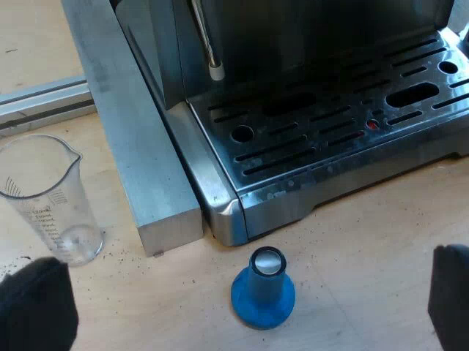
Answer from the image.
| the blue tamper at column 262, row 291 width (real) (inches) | 1.9 |
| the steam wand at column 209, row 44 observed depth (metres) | 0.360 |
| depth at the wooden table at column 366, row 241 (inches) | 15.3 |
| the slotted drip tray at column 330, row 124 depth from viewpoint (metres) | 0.391 |
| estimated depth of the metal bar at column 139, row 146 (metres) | 0.375 |
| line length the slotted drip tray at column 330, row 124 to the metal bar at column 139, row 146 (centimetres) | 16.6 |
